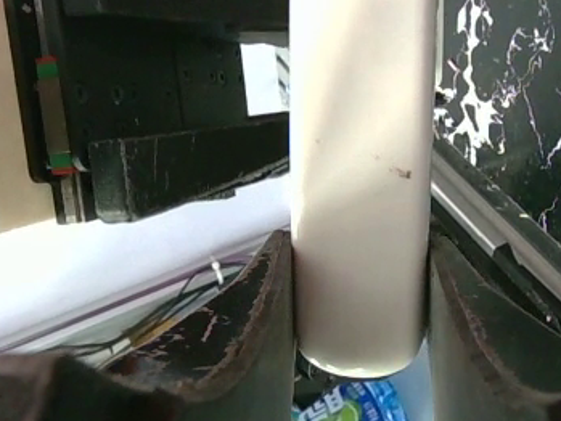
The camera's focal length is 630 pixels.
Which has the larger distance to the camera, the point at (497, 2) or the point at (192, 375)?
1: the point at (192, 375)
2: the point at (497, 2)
2
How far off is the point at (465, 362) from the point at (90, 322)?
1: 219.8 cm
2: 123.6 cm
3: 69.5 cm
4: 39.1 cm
3
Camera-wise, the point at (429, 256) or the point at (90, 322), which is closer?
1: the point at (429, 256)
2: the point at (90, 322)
1
